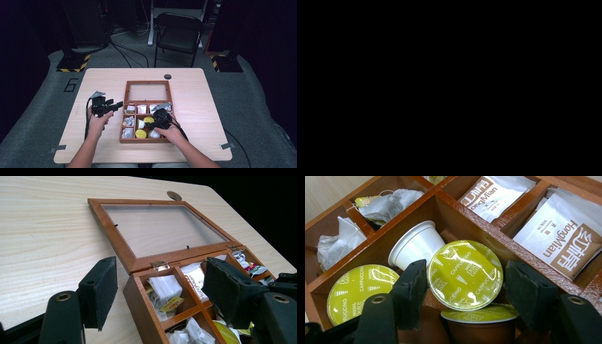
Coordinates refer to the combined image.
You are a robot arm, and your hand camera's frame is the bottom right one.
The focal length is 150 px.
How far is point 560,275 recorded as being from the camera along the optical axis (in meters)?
0.087

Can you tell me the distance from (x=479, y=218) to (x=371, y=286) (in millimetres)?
96

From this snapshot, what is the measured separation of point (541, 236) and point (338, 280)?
0.498ft

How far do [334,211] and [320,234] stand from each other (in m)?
0.027

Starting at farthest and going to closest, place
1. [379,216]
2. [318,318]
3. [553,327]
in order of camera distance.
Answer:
[379,216]
[318,318]
[553,327]

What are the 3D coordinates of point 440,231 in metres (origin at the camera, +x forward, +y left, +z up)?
(0.163, 0.014, 0.030)

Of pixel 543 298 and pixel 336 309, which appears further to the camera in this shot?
pixel 336 309

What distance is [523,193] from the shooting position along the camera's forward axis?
0.415 feet

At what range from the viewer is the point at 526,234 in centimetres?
10.9

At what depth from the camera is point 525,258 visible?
3.63 inches

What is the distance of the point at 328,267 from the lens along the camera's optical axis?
136 mm

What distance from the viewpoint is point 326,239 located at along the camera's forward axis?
147 mm

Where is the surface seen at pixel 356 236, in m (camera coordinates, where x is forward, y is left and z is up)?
(0.133, 0.085, 0.020)

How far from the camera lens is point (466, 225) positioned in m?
0.119

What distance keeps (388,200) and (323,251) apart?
0.081 metres

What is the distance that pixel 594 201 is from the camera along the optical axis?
0.325 feet

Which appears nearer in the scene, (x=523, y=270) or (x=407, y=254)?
(x=523, y=270)

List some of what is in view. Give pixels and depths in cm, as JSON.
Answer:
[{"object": "green lid", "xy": [466, 273], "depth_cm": 10.5}]
